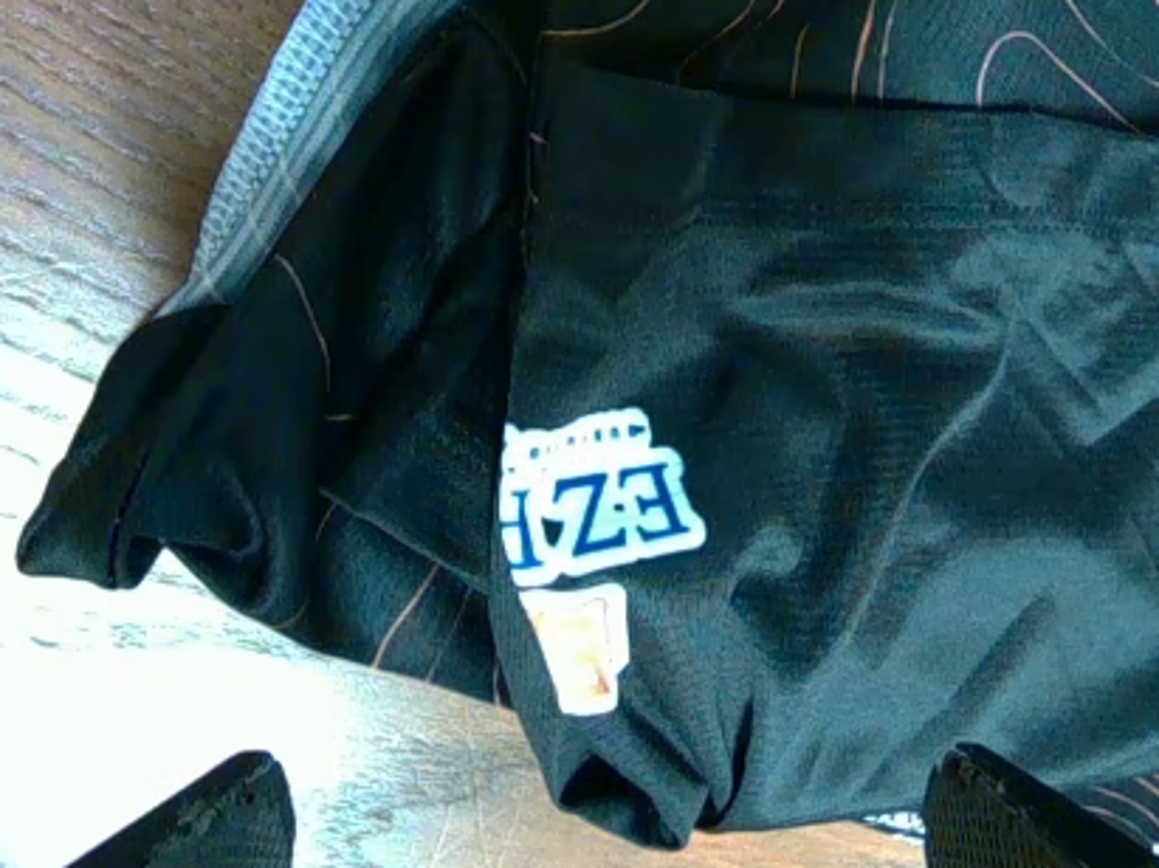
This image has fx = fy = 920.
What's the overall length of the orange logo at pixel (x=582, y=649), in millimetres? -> about 18 millimetres
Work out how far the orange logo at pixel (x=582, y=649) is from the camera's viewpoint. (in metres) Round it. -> about 0.13 metres
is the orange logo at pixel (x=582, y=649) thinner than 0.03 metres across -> yes
